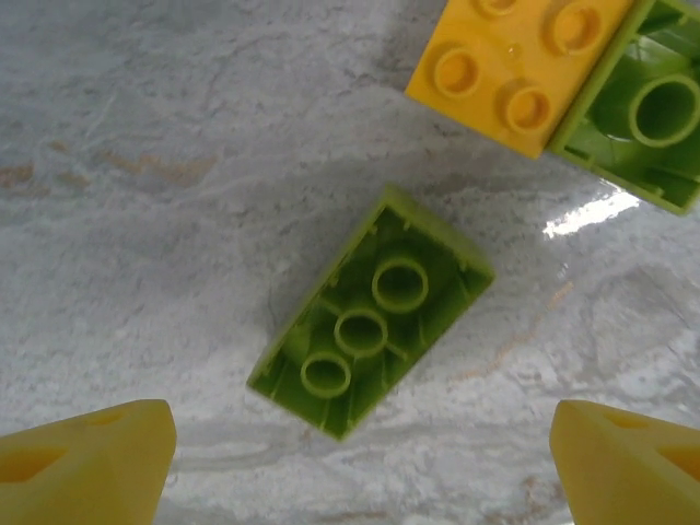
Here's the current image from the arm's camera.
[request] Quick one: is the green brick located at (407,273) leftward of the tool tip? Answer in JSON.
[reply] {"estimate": false}
